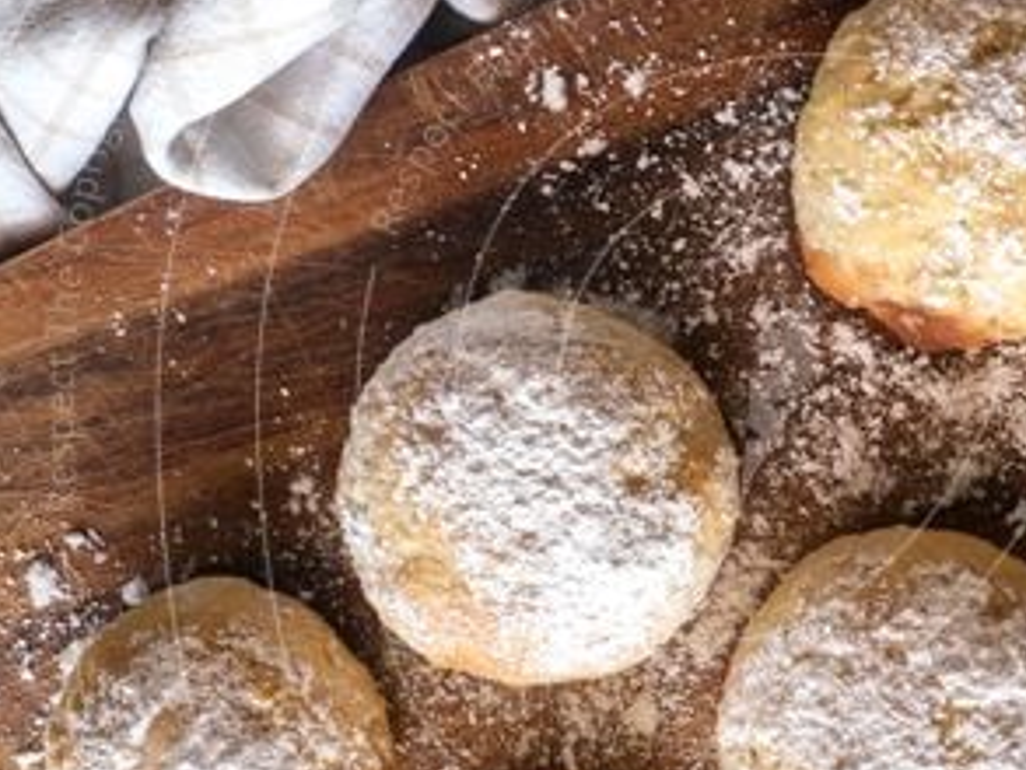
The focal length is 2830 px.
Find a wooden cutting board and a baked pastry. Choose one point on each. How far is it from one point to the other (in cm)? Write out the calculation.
Wooden cutting board: at (653, 183), depth ≈ 52.0 cm
Baked pastry: at (537, 491), depth ≈ 48.5 cm
Offset across the image ≈ 5.9 cm
Depth offset = 52.0 − 48.5 = 3.5 cm
Total distance = √(offset across the image² + depth offset²) = √(5.9² + 3.5²) = 6.9 cm
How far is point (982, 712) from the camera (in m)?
0.487
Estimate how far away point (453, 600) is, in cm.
49.4
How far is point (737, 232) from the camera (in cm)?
52.0
